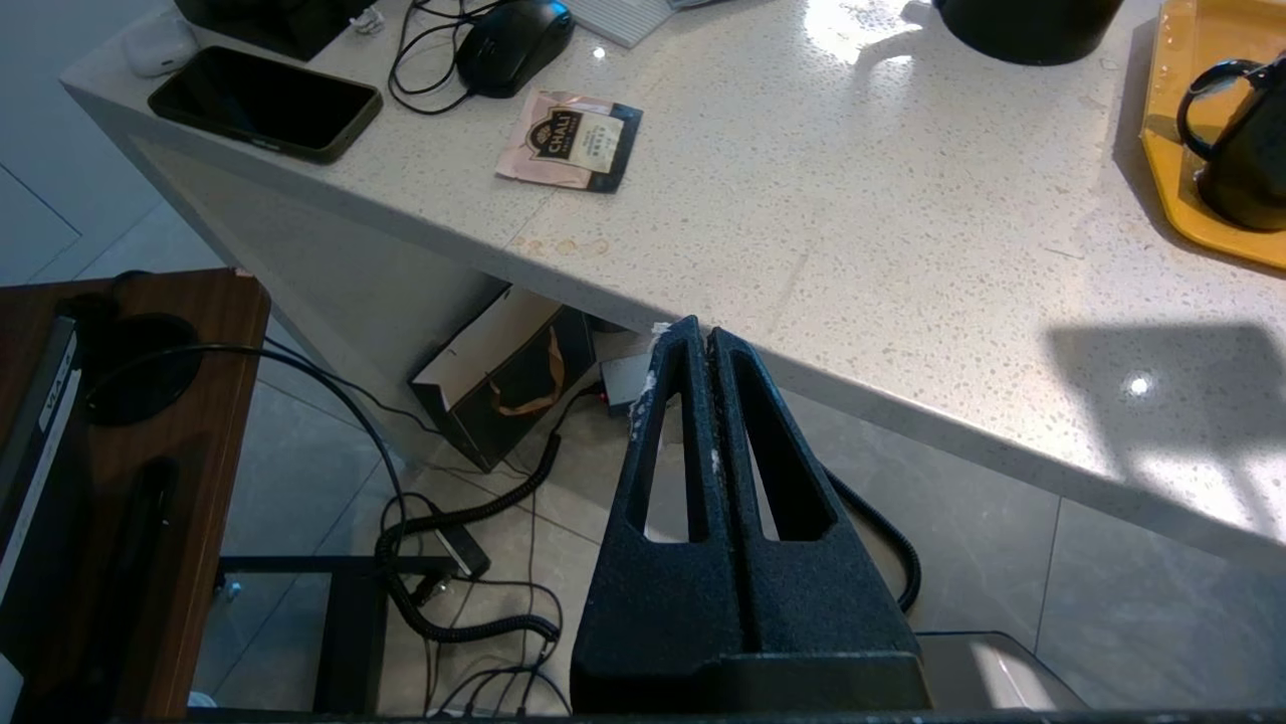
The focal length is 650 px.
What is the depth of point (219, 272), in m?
0.486
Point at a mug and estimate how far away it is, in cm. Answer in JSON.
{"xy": [1243, 174], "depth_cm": 41.5}
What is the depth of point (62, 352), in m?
0.367
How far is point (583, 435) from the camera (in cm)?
129.4
